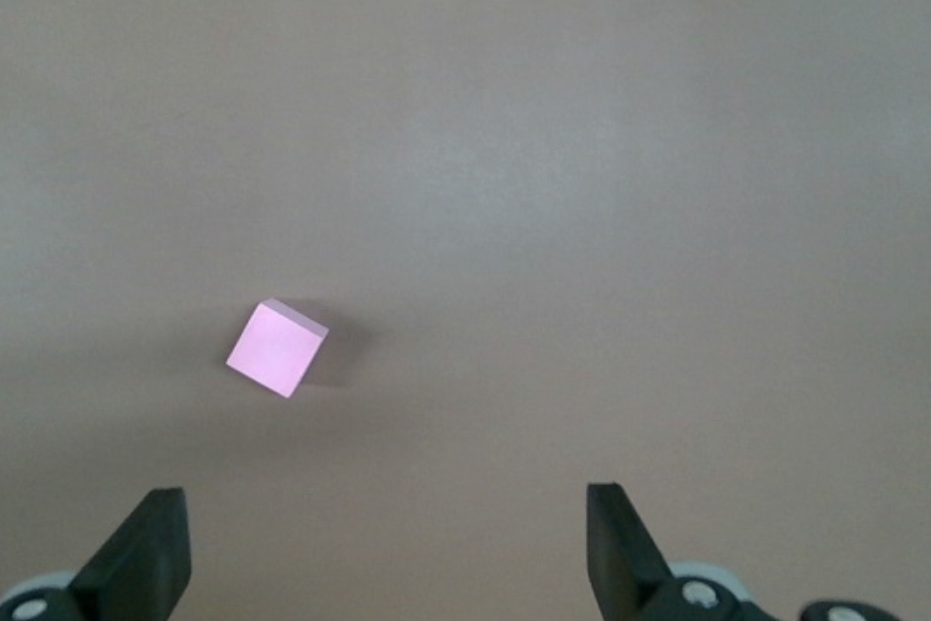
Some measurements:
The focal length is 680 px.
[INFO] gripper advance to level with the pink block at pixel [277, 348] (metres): 0.413
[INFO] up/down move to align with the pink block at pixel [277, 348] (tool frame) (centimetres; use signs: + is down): 7.5
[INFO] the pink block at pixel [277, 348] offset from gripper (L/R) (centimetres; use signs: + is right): -12.0
